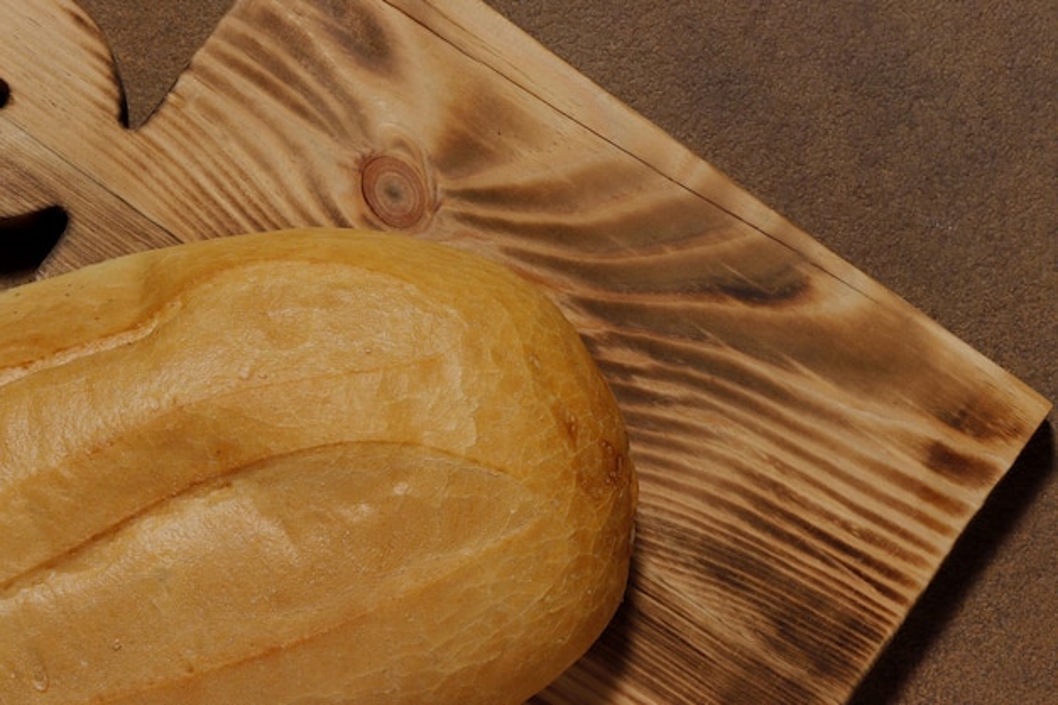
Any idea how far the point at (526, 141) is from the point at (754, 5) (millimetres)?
About 101 millimetres, straight-line.

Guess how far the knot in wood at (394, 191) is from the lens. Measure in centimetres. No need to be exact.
That's 37 centimetres.

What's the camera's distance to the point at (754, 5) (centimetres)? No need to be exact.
44 centimetres.

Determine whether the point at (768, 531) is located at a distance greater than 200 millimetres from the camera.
yes

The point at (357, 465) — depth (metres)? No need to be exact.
I'd estimate 0.31 metres.

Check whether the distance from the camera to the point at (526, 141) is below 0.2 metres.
no

